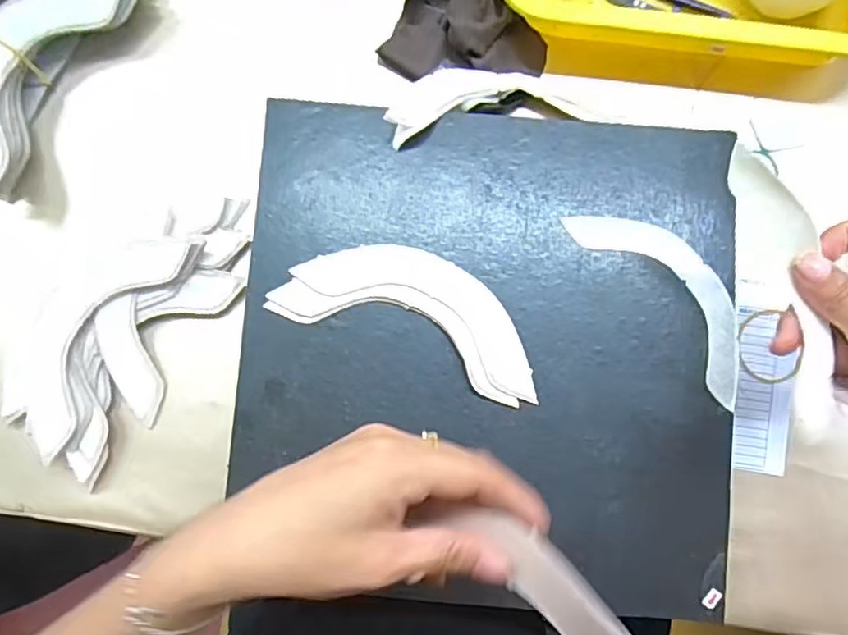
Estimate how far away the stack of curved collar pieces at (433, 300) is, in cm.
36.7
